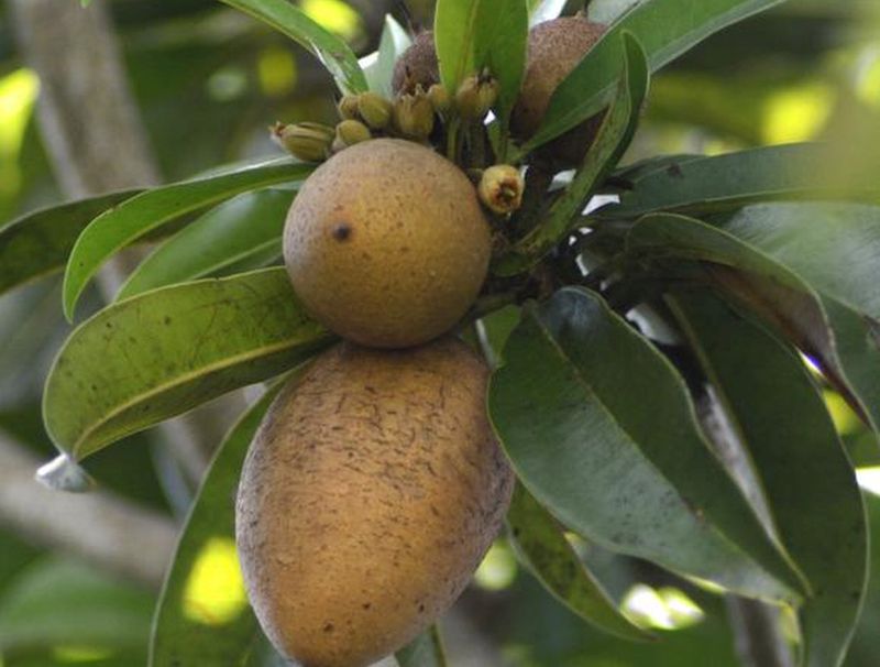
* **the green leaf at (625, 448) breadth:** 1.7 inches.
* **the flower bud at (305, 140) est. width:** 0.4 inches.
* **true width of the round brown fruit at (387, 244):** 2.0 inches.
